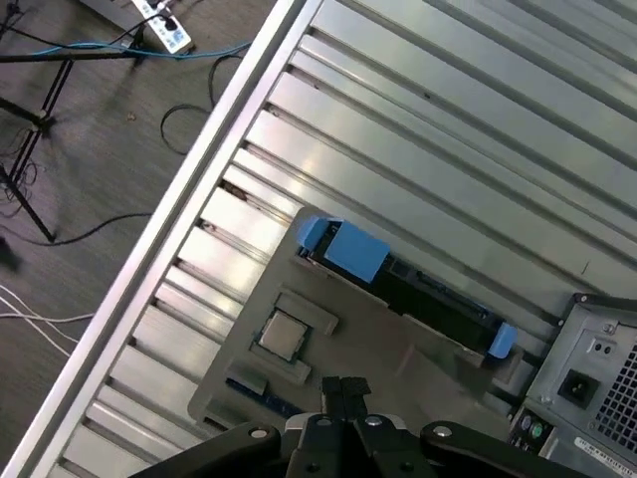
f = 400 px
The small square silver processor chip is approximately 34 millimeters in width.
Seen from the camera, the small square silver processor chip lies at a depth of 328 millimeters.
